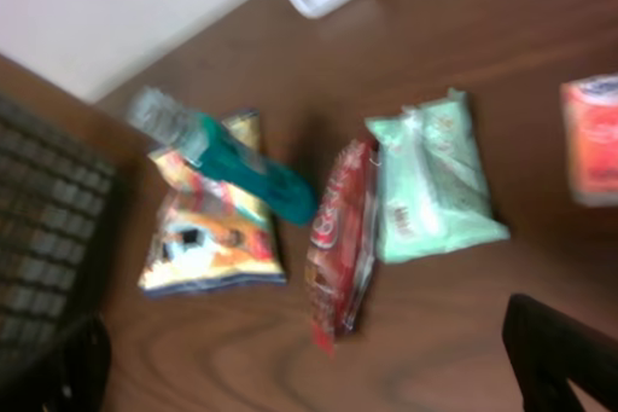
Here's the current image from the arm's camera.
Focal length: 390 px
> Suppose this photo were printed on window glass so it reads correctly from indoors. Seen from indoors, is the teal packet at pixel (433, 192) to the right or left of the blue bottle at pixel (179, 127)?
Right.
> With x growing to the right, is centre_x minus the blue bottle at pixel (179, 127)'s x greater than zero?
Yes.
> If the picture were flipped upside down, would the teal packet at pixel (433, 192) be below the blue bottle at pixel (179, 127)?
No.
